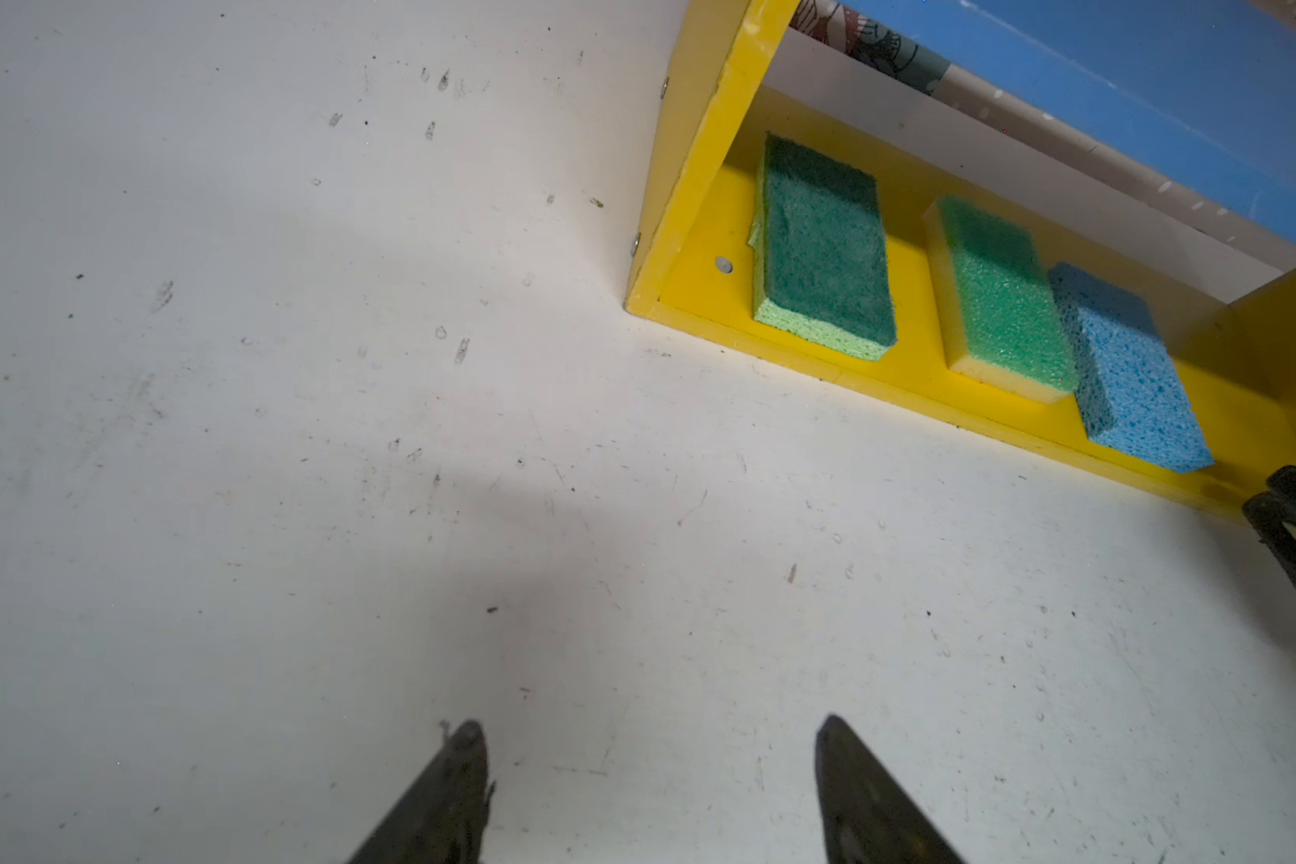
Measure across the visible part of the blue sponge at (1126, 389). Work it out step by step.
Actual size ≈ 12.9 cm
Edge pixels: (1075, 267), (1158, 465)
Apparent size = √((1158 − 1075)² + (465 − 267)²) = 215 px
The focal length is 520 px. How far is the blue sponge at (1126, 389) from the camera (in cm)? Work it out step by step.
Depth = focal length × actual size / apparent size = 520 × 12.9 / 215 = 31.2 cm
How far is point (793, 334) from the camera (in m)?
0.252
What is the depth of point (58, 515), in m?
0.147
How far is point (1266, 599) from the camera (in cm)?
31.0
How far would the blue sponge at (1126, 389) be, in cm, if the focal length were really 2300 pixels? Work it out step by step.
Depth = focal length × actual size / apparent size = 2300 × 12.9 / 215 = 138.0 cm
